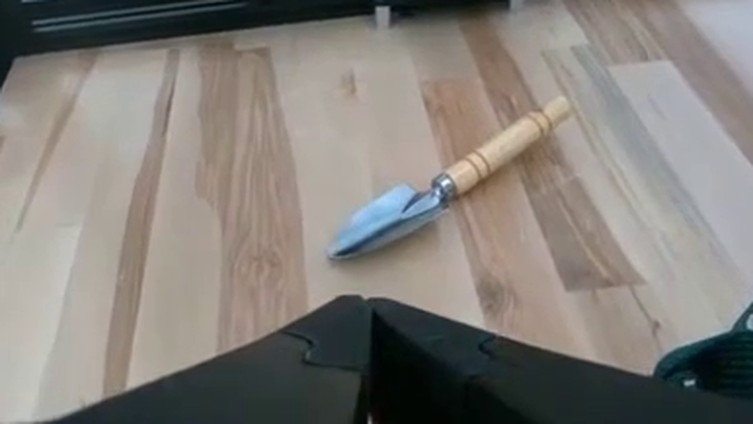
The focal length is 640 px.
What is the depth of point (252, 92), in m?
0.461
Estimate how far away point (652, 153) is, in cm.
37.9
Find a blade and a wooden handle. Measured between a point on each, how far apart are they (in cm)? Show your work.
Blade: at (404, 210), depth: about 34.8 cm
Wooden handle: at (533, 126), depth: about 37.9 cm
Difference in the image plane: about 9.6 cm
Depth difference = 37.9 - 34.8 = 3.1 cm
Total distance = sqrt(difference in the image plane^2 + depth difference^2) = sqrt(9.6^2 + 3.1^2) = 10.1 cm
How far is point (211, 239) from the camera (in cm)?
36.6
